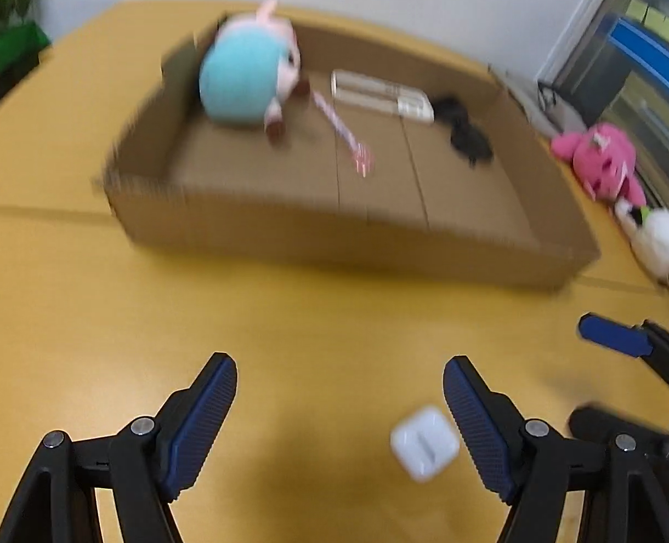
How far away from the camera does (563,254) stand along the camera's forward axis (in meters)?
0.248

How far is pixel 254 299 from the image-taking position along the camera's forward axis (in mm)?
244

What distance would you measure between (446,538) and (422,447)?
0.272 feet

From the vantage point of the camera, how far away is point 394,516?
0.595 feet

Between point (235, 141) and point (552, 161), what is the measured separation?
1.247 feet

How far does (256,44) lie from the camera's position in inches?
10.51

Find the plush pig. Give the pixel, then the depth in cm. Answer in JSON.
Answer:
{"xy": [244, 74], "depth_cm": 26.7}

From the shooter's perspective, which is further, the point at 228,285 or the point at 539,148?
the point at 539,148

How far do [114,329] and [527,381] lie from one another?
348mm

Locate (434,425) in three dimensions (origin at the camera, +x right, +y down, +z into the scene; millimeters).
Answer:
(68, 106, 206)

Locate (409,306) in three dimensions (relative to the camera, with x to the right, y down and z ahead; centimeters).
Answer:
(6.3, 2.9, 27.6)

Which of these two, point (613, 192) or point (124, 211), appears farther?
point (613, 192)

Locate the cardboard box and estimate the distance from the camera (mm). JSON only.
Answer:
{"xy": [337, 216], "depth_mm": 197}

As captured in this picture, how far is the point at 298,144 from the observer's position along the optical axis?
0.338 metres

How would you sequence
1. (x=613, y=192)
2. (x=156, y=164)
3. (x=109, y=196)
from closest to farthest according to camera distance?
(x=109, y=196) < (x=156, y=164) < (x=613, y=192)

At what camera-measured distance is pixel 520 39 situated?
73.9 cm

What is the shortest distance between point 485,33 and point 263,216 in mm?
996

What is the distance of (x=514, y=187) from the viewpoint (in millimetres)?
421

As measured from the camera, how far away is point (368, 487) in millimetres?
190
